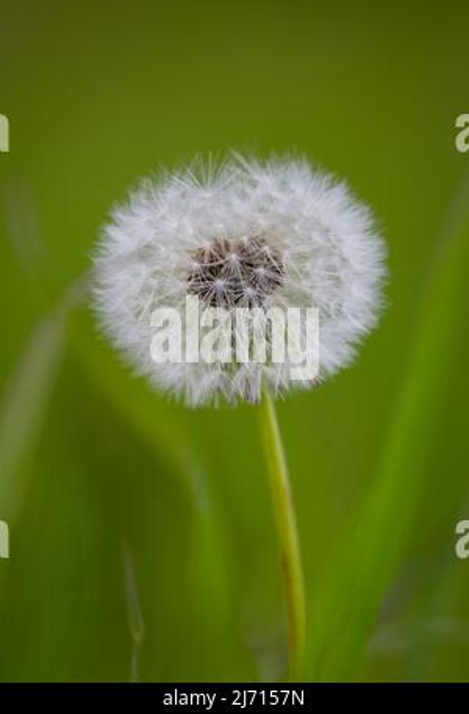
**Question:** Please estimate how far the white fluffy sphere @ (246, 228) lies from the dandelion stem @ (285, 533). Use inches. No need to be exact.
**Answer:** 2

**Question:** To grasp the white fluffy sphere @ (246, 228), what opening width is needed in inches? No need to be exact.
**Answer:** 2

